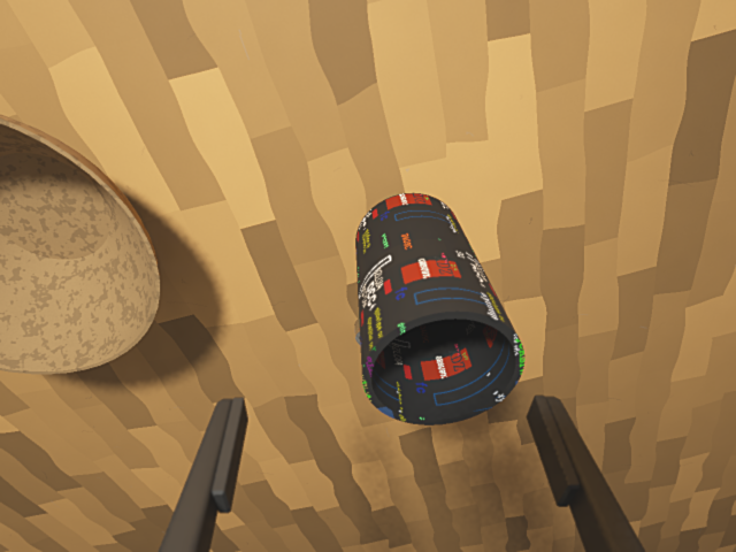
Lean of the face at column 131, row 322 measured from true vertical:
28 deg
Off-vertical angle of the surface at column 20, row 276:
43 deg
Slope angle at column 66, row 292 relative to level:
47 deg
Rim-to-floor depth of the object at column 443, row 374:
7.7 centimetres
